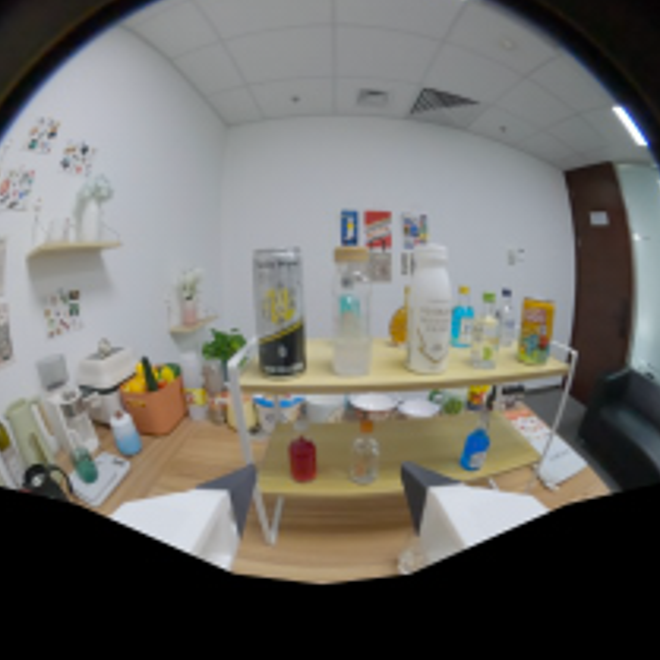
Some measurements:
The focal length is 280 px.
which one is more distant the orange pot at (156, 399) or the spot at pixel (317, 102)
the spot at pixel (317, 102)
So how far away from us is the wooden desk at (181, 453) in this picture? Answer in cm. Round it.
61cm
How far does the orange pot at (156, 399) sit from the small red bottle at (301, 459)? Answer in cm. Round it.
53cm
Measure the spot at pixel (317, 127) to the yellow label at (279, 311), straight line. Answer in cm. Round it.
224cm
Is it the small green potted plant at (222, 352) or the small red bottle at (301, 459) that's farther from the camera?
the small green potted plant
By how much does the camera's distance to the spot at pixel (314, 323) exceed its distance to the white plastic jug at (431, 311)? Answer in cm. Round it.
186cm
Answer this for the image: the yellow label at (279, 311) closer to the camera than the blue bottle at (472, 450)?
yes
